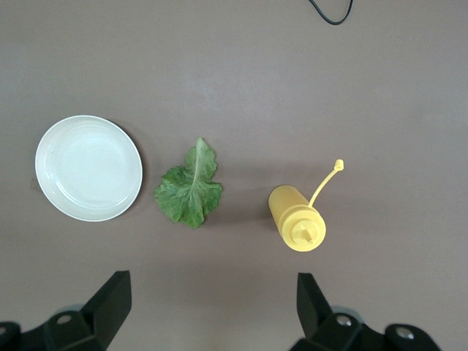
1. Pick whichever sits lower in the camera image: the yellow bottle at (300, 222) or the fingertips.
The fingertips are lower in the camera image.
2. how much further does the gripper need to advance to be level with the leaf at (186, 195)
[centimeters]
The along-axis distance from the fingertips to the leaf at (186, 195) works out to 37 centimeters.
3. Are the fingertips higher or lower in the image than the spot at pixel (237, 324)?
The fingertips are higher in the image.
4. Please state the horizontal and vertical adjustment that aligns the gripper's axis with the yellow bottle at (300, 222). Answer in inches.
To line the gripper up with the yellow bottle at (300, 222) in its own frame, it should move 4 inches right and 1 inch down.
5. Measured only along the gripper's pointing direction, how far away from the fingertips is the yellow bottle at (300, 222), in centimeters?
Along the tool axis, the yellow bottle at (300, 222) sits beyond the tool tip by 22 centimeters.
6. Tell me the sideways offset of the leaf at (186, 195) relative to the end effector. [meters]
Centering the tool tip on the leaf at (186, 195) calls for a sideways translation of 0.08 meters left.
